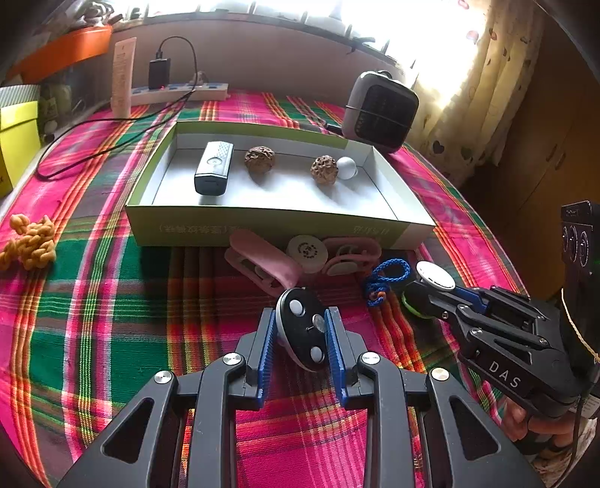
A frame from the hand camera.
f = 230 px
the point at x=142, y=178 distance from viewpoint = 12.8 cm
the point at x=382, y=290 distance from viewpoint = 14.4 cm
the point at x=132, y=228 distance from viewpoint = 11.7 cm
the point at x=452, y=165 distance from viewpoint = 70.4 cm
the point at x=474, y=144 distance from viewpoint = 63.0 cm
the point at x=318, y=240 distance from viewpoint = 15.5 cm
lens-to-point at x=132, y=362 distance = 9.0 cm
